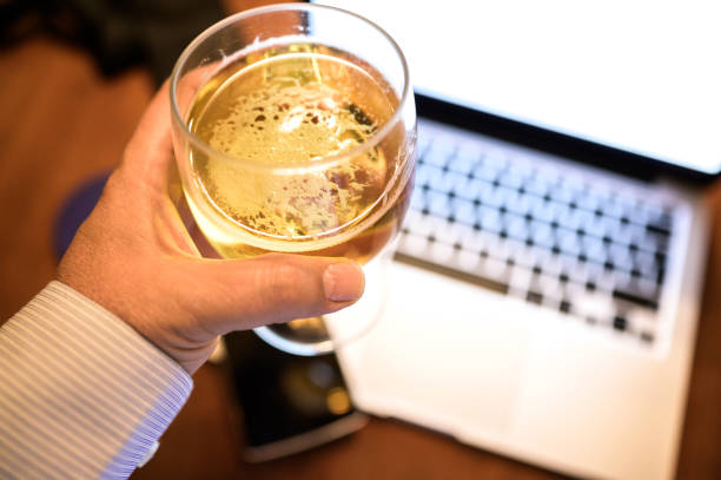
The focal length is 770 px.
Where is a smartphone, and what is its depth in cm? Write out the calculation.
Location: (288, 398)
Edges: (223, 341), (344, 435)
Size in pixels = sqrt((344 - 223)^2 + (435 - 341)^2) = 153 px
Real size: about 10.9 cm
Distance from the camera = focal length * real size / size in pixels = 770 * 10.9 / 153 = 54.9 cm
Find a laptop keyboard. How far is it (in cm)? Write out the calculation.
Location: (537, 231)
Edges: (417, 182), (662, 283)
Size in pixels = sqrt((662 - 417)^2 + (283 - 182)^2) = 265 px
Real size: about 21.0 cm
Distance from the camera = focal length * real size / size in pixels = 770 * 21.0 / 265 = 61.0 cm
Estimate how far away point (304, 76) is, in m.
0.432
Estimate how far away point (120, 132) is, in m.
0.691
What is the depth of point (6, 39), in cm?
75.0
